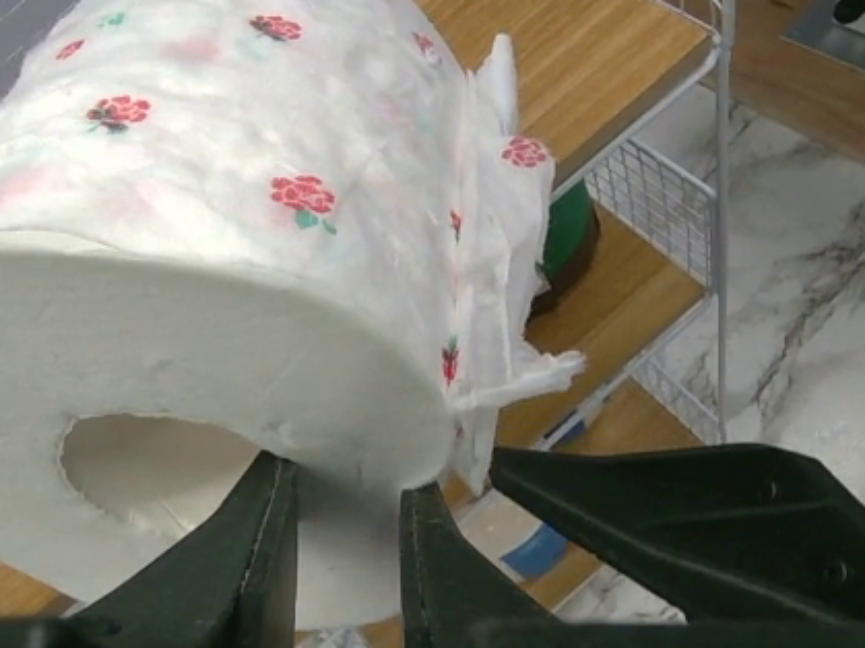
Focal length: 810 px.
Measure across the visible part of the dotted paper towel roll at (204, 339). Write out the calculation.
Real size ≈ 14.0 cm
Edge pixels: (15, 564), (448, 51)
Size in the image = √((448 − 15)² + (564 − 51)²) = 671 px
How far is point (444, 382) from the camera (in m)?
0.120
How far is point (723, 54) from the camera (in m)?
0.256
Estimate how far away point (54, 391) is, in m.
0.121
